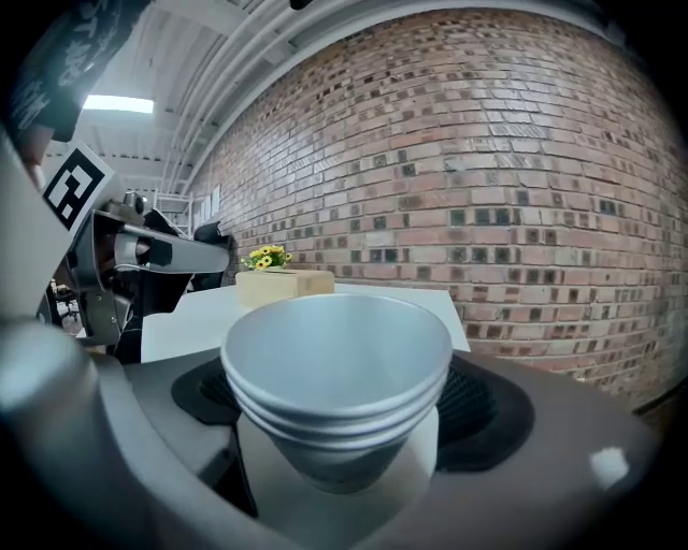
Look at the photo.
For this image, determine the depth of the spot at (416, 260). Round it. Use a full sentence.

The distance from the camera to the spot at (416, 260) is 50 centimetres.

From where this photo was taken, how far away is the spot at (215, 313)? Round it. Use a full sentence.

The photo places the spot at (215, 313) at a depth of 30 centimetres.

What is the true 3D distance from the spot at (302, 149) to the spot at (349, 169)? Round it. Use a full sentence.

The spot at (302, 149) and the spot at (349, 169) sit about 33 centimetres from each other.

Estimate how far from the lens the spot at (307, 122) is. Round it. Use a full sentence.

The spot at (307, 122) has a depth from the camera of 66 centimetres.

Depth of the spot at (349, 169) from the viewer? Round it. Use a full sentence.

In this image, the depth of the spot at (349, 169) is roughly 58 centimetres.

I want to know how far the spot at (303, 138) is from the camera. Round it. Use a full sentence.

The camera is separated from the spot at (303, 138) by 68 centimetres.

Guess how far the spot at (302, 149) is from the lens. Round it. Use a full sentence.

The distance from the camera to the spot at (302, 149) is 69 centimetres.

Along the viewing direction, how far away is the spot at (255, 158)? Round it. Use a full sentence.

Relative to the camera, the spot at (255, 158) sits at a depth of 91 centimetres.

